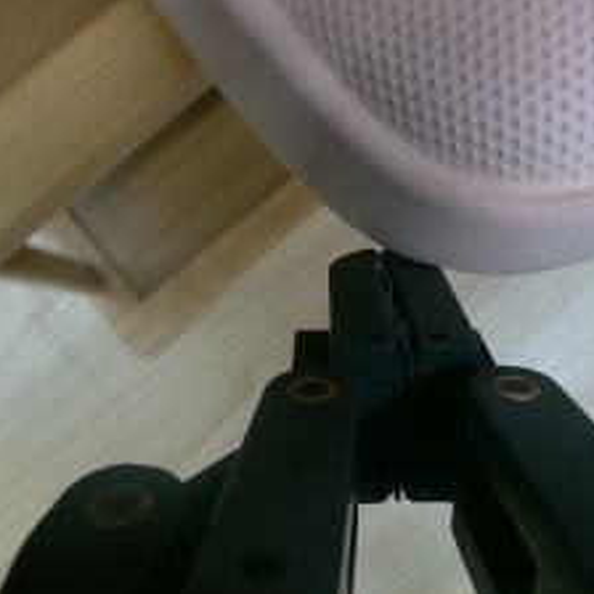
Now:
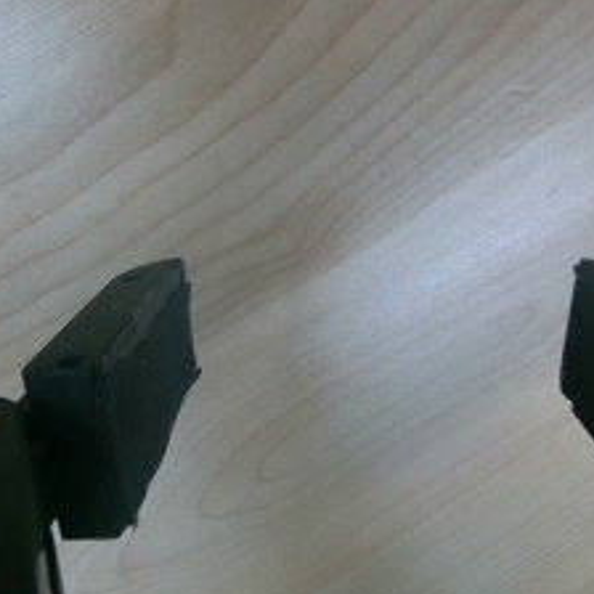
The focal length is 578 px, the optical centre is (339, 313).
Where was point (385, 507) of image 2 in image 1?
out of view
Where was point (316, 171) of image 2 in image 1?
hidden
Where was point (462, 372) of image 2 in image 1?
[445, 548]
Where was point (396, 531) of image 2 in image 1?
out of view
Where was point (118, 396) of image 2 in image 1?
on the gripper
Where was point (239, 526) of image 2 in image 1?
out of view
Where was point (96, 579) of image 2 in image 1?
out of view
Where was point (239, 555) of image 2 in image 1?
out of view
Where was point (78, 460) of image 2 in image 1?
on the gripper
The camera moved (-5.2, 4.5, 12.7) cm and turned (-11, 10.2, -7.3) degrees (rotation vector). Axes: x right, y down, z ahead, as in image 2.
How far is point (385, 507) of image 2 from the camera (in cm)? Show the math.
Match in image 1: out of view, so can't triangulate
Depth by eye: about 19.2 cm
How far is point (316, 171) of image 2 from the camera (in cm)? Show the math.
Match in image 1: hidden, so can't triangulate
Depth by eye: about 17.0 cm
